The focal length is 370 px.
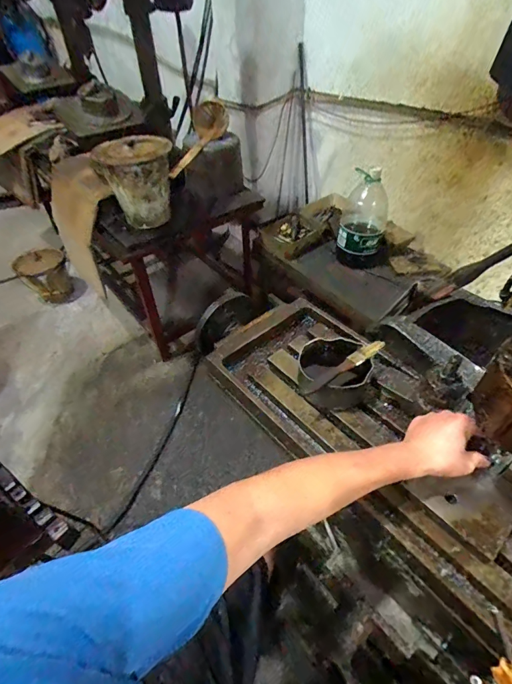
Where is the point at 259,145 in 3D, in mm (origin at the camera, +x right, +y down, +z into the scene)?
(19, -1037, 1960)

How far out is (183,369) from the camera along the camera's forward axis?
69.14 inches

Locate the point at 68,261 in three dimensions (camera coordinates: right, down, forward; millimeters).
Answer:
(-1011, -435, 1999)

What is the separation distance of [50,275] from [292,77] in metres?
1.572

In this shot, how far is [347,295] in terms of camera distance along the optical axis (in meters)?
1.616

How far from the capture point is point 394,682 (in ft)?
2.285

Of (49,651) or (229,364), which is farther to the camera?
(229,364)

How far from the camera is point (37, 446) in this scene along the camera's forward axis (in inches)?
58.42

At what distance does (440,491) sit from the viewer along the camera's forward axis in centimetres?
45.8

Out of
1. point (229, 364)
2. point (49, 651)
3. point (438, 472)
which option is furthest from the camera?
point (229, 364)

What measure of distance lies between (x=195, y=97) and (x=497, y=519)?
256.0cm

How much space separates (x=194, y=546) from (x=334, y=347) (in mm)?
411

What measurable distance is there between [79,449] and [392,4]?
210.7cm

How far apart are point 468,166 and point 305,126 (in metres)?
0.854

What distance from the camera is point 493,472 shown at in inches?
18.20

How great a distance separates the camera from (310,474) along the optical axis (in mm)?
365

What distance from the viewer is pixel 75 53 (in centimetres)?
187.0

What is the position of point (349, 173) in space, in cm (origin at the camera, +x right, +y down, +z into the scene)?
(47.8, -86.3, 190.1)

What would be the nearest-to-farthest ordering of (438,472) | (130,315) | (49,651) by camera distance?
(49,651), (438,472), (130,315)

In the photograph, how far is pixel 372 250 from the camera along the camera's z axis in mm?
1505

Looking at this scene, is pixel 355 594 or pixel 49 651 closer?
pixel 49 651

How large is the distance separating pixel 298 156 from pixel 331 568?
197.1cm

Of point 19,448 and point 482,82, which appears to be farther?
point 19,448
